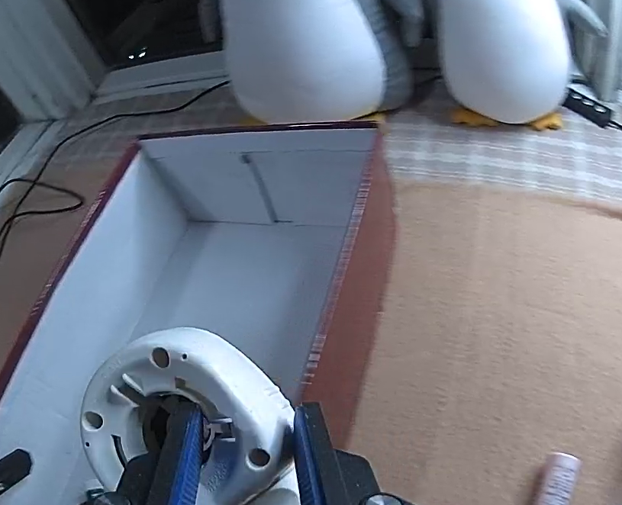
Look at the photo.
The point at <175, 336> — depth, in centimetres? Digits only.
11.9
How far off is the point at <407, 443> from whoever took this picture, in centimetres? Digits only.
26.3
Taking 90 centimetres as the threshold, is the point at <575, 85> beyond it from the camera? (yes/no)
No.
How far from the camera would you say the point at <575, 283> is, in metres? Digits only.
0.299
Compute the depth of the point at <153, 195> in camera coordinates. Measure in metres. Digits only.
0.367
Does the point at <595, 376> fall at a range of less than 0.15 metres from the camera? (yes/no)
No.
